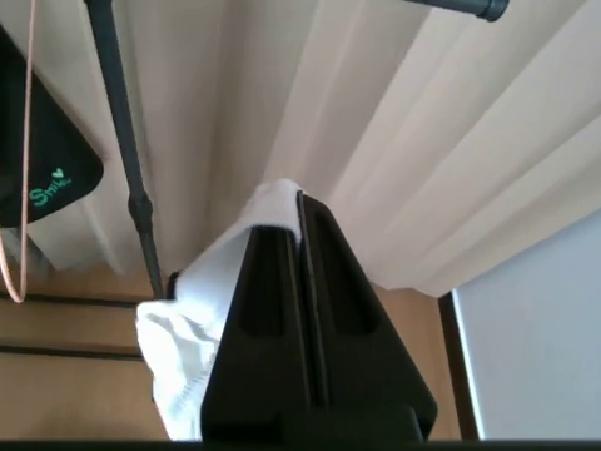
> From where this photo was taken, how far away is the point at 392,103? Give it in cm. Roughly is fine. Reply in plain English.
In camera coordinates, the point at 392,103 has a depth of 67 centimeters.
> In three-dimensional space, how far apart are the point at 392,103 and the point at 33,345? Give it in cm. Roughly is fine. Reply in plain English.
From the point at 392,103 to the point at 33,345 it is 121 centimeters.
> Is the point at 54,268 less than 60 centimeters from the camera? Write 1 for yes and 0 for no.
0
